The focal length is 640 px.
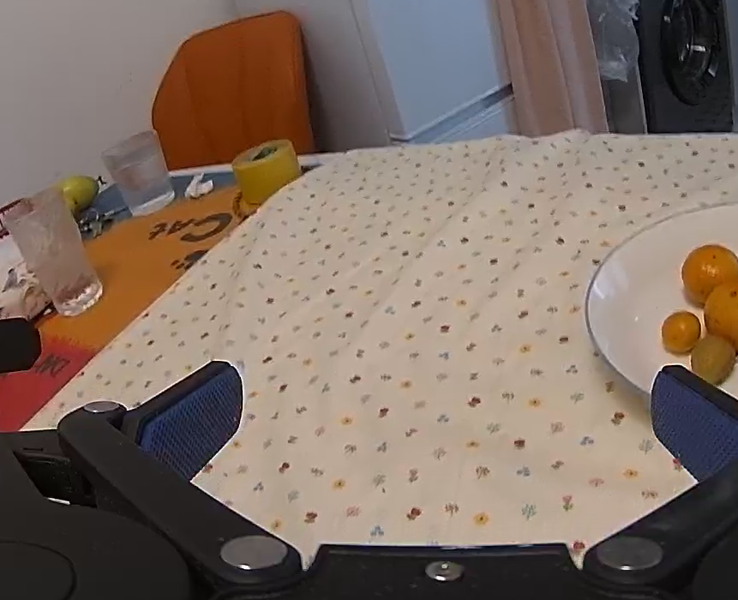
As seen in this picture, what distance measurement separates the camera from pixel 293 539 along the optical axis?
1.089 ft

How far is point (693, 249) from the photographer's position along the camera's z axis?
1.287 feet

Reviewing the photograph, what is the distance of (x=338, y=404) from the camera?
415mm

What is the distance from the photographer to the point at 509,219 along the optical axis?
0.550 m

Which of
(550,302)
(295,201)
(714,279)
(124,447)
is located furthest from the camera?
(295,201)

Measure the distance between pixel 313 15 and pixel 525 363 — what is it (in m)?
1.055

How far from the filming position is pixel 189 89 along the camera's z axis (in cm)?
141.6

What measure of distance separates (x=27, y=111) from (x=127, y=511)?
145.4 centimetres

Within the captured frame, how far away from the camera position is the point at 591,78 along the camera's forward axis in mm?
1384

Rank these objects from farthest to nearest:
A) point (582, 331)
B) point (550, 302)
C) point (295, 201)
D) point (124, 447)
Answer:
point (295, 201)
point (550, 302)
point (582, 331)
point (124, 447)

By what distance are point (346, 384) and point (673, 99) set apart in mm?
1726

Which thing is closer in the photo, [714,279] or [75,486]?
[75,486]

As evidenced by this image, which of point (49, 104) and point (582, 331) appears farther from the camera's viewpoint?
point (49, 104)

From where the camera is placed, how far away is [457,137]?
4.267ft

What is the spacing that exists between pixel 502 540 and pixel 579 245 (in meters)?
0.267

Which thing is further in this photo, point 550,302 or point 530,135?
point 530,135

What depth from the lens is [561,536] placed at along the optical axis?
28.2 cm

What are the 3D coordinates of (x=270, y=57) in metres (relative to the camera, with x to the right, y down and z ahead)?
(-0.215, -0.498, 1.259)

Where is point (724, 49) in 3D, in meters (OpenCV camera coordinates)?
(1.224, -0.848, 1.838)

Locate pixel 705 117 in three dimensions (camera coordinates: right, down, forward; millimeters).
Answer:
(1113, -589, 1852)

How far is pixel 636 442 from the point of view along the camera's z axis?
312mm

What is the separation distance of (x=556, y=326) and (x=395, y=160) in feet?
1.259

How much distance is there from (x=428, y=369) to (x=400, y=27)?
0.920 metres
